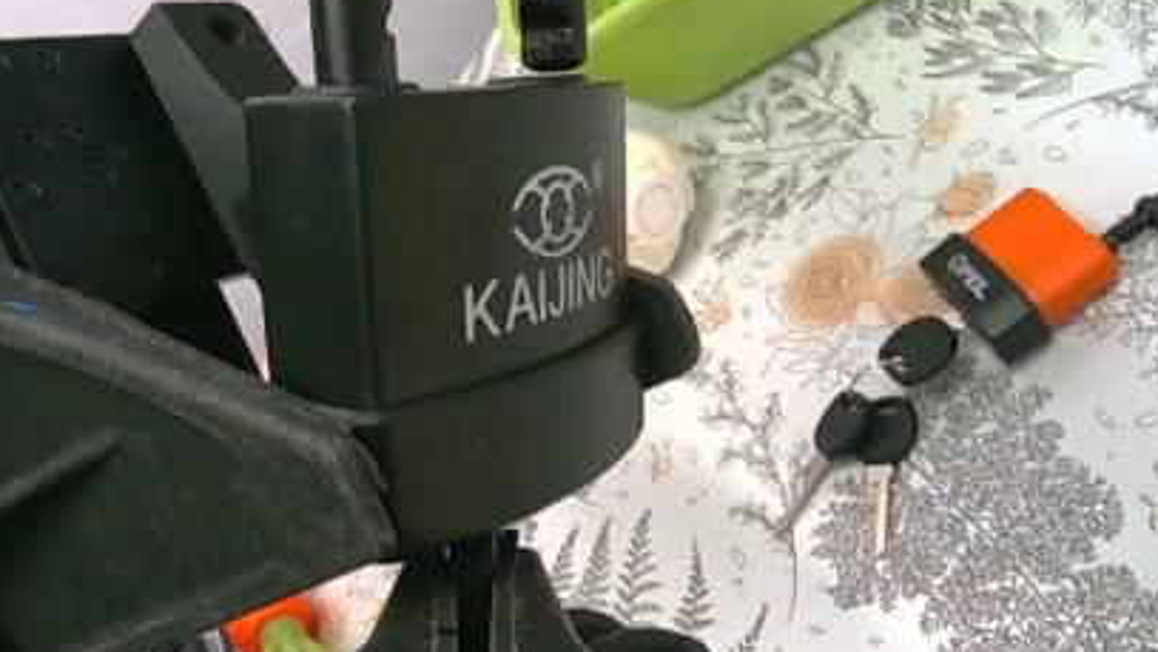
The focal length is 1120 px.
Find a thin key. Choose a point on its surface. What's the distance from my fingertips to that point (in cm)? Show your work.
Where the fingertips would meet: pixel (482, 572), depth ≈ 14.9 cm
Thin key: pixel (843, 422), depth ≈ 37.3 cm
Forward = object depth - fingertip depth = 37.3 - 14.9 = 22.4 cm
Right of the fingertips ≈ 11.8 cm
Down from the fingertips ≈ -2.1 cm
Distance = sqrt(forward^2 + right^2 + down^2) = sqrt(22.4^2 + 11.8^2 + (-2.1)^2) = 25.4 cm
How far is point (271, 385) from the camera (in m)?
0.12
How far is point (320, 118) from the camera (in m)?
0.11
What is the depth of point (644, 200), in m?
0.45
